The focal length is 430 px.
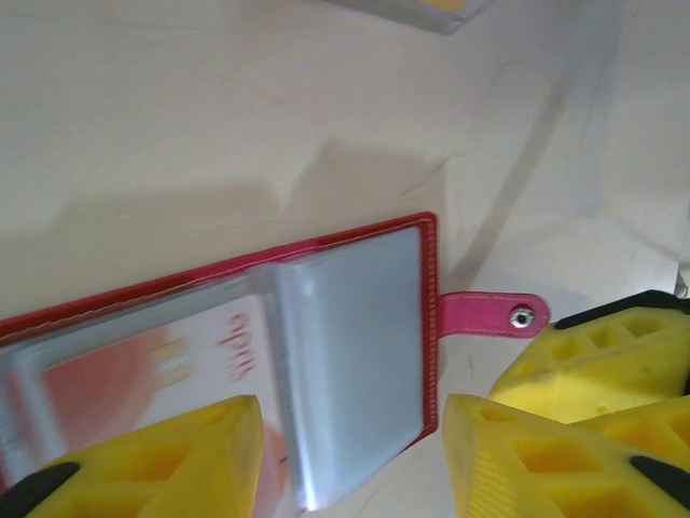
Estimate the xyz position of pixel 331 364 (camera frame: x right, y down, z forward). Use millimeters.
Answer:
(-5, 36, 144)

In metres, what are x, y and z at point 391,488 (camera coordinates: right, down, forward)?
(0.022, 0.108, 0.198)

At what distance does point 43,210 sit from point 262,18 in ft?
0.242

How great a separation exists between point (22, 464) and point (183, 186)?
0.072 meters

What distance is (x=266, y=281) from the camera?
0.405ft

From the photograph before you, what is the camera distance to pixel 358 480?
16.4 cm

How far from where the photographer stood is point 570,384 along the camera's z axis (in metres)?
0.124

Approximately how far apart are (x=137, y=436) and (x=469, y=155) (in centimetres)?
16.5

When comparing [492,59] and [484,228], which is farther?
[484,228]

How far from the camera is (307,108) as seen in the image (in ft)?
0.425

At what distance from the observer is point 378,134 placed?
151 millimetres

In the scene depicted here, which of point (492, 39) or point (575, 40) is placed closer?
point (492, 39)

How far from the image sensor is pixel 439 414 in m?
0.212

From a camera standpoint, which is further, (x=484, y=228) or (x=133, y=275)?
(x=484, y=228)

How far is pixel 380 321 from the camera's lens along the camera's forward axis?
15.7cm

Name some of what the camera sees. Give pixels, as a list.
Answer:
- loose clear pocket (356,357)

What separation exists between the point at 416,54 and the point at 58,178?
123mm

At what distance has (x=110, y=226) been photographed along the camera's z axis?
0.100 m
